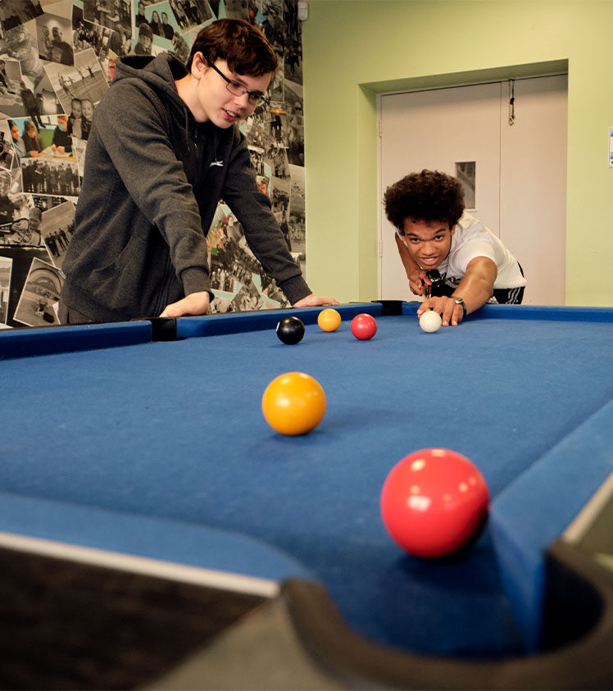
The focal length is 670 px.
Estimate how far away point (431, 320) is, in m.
2.271
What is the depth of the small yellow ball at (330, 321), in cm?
237.3
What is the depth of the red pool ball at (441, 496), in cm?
53.5
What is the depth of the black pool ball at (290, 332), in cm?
193.3
